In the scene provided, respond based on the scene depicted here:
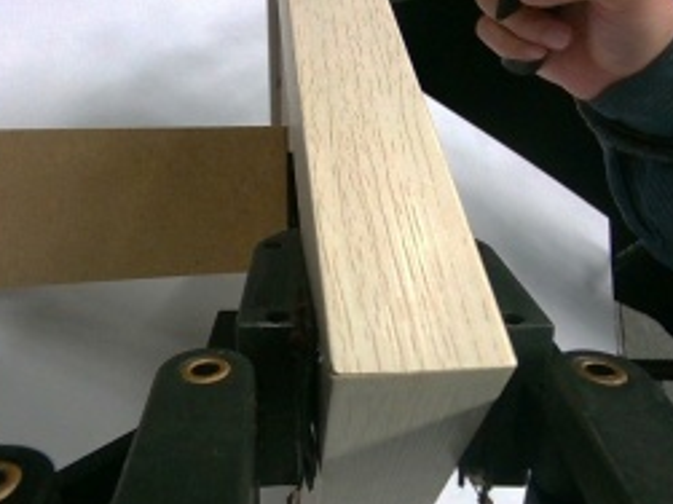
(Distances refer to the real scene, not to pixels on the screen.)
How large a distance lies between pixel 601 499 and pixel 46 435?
20.5 centimetres

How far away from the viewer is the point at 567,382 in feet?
0.233

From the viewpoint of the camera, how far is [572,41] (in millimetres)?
311

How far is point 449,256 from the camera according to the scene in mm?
80

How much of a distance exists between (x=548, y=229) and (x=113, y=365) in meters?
0.389

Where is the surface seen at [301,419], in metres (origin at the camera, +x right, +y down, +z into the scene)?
(-0.005, 0.024, 0.084)

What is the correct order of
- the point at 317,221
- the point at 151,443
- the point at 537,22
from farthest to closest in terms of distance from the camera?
the point at 537,22 > the point at 317,221 > the point at 151,443

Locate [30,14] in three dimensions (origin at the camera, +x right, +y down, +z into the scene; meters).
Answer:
(-0.192, -0.149, 0.359)

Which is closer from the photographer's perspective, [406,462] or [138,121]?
[406,462]

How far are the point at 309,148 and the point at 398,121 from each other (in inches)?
0.67

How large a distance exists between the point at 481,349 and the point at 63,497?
0.050 meters

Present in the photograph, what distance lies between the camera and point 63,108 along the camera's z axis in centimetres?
31.9

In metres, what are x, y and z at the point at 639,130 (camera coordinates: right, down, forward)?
(0.175, -0.071, 0.344)

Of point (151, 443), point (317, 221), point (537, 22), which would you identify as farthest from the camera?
point (537, 22)

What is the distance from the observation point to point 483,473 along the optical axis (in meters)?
0.084

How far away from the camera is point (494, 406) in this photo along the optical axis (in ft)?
0.263

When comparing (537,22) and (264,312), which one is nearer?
(264,312)

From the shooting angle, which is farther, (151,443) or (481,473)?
(481,473)

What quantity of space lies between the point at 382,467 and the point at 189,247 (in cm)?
14.2

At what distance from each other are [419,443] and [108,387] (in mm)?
186

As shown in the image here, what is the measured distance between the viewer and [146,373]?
0.243 meters

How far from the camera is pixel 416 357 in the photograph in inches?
2.67

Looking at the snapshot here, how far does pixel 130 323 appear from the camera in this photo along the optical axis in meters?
0.255
